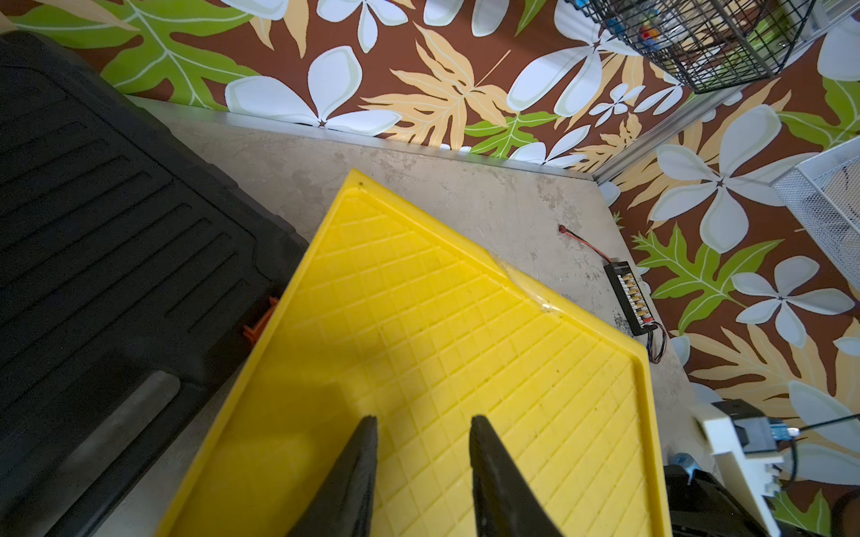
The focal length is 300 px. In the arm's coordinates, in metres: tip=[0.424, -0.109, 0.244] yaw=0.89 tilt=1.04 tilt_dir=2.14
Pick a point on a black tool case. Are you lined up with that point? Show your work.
Black tool case: pixel (144, 258)
Spot straight below the gripper: (394, 434)
Error right in the picture ~ -0.137 m
Error up in the picture ~ 0.099 m
Picture right, in the arm's axes = (cos(yaw), sin(yaw)) = (cos(0.89), sin(0.89)) = (0.629, 0.777)
Picture up, in the arm's axes = (-sin(yaw), cos(yaw)) = (-0.777, 0.629)
Move = error right * picture right + error up * picture up = -0.137 * (0.629, 0.777) + 0.099 * (-0.777, 0.629) = (-0.163, -0.044) m
New position = tip + move = (0.424, -0.109) + (-0.163, -0.044) = (0.261, -0.153) m
Length of the move = sqrt((-0.163)**2 + (-0.044)**2) = 0.169 m
Lined up (within 0.02 m)? 0.169 >= 0.02, so no
